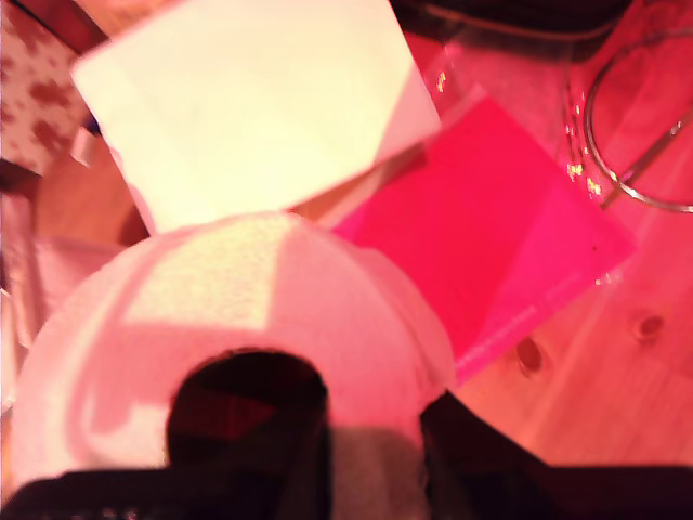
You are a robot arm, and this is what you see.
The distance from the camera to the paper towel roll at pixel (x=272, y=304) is 0.102m.
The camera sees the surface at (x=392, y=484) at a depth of 0.098m.
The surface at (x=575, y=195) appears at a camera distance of 0.356m.
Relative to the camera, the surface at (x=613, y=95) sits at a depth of 0.369m.
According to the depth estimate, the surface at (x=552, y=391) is 0.351m from the camera.
